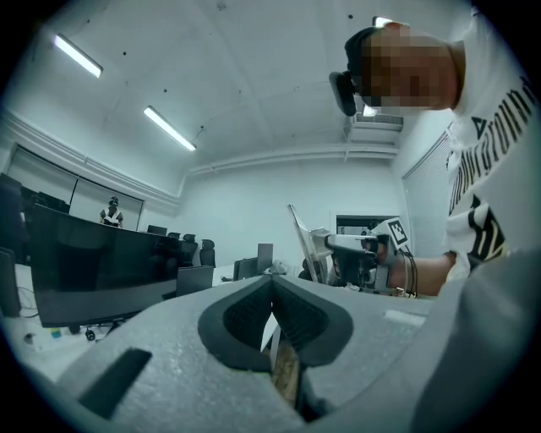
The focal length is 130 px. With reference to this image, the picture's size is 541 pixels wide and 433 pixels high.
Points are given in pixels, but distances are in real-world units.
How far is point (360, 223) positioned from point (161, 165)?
507.8cm

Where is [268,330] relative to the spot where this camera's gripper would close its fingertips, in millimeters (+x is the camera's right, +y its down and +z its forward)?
(-24, 573, 445)

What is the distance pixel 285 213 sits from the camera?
2423mm

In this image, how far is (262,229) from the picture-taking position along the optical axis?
8.169 feet

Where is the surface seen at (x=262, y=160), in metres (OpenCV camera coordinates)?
(-0.184, -1.143, 2.527)

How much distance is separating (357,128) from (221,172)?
328.1 cm

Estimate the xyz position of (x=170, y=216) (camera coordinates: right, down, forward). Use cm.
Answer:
(-306.5, 2.8, 329.1)

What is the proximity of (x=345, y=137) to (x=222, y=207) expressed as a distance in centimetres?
313.9

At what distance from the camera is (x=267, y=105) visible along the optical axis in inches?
72.90

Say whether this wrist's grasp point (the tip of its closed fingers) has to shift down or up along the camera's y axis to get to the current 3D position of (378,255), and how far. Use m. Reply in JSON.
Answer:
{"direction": "down", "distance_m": 0.028}

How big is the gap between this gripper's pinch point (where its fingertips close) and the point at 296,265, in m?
1.924

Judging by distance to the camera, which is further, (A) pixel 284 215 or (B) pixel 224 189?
(B) pixel 224 189

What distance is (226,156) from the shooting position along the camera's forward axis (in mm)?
3286

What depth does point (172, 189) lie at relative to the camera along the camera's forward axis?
10.193 ft

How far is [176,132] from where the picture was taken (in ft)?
5.523

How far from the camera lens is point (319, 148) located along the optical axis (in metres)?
2.037

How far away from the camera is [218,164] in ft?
9.155

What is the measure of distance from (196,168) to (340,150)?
339.7 centimetres

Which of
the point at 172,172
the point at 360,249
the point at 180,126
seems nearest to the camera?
the point at 360,249

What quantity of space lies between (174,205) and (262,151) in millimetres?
3133

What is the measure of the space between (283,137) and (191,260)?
3.521 m

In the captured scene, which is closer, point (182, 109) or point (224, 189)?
point (182, 109)

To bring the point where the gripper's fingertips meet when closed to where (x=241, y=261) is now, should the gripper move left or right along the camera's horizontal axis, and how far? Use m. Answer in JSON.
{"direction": "left", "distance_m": 0.337}

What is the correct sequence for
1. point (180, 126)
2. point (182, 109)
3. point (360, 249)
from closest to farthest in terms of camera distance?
point (360, 249)
point (182, 109)
point (180, 126)

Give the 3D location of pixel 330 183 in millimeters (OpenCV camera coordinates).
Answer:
(1128, -617, 2289)

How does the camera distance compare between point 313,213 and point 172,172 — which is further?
point 172,172

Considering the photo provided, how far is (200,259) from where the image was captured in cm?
172.0
